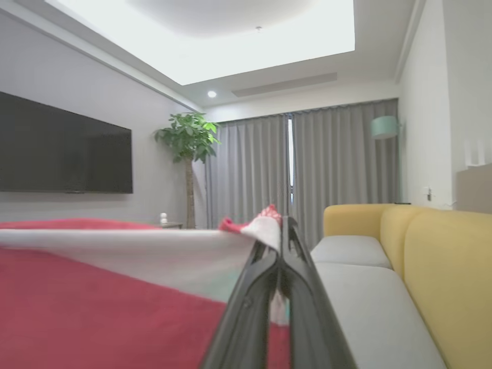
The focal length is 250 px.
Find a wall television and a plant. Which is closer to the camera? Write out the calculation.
Wall television: pixel (59, 146), depth ≈ 206.3 cm
Plant: pixel (187, 139), depth ≈ 323.3 cm
Compare the depths: 206.3 < 323.3
Closer: wall television
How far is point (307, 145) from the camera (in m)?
3.691
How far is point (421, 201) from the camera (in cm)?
224.2
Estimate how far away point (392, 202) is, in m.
3.369
